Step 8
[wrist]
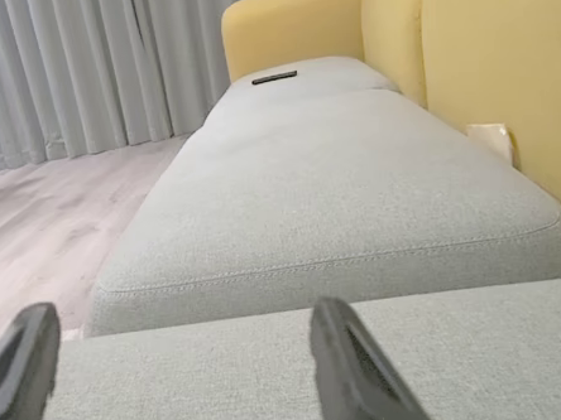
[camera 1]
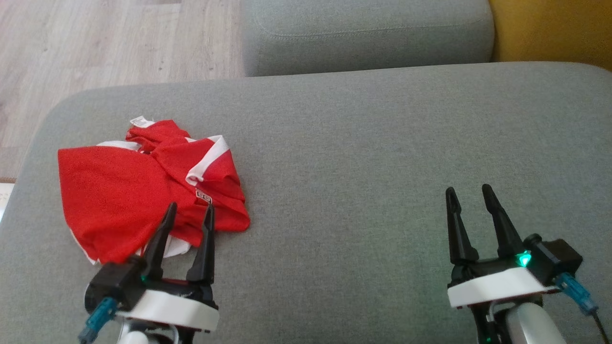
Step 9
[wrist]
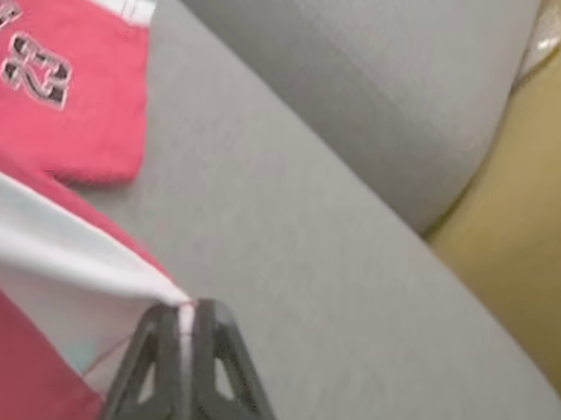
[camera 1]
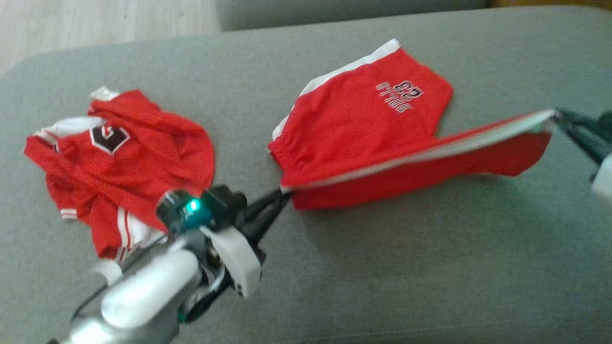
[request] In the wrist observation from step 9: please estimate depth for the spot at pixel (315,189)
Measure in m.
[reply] 0.39 metres or so.
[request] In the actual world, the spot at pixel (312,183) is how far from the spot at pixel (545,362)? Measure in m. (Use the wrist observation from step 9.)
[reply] approx 0.33 metres
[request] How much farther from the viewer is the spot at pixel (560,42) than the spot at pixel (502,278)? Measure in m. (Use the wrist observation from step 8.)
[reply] 0.13 metres farther.
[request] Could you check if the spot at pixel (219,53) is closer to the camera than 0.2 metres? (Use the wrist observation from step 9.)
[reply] No.
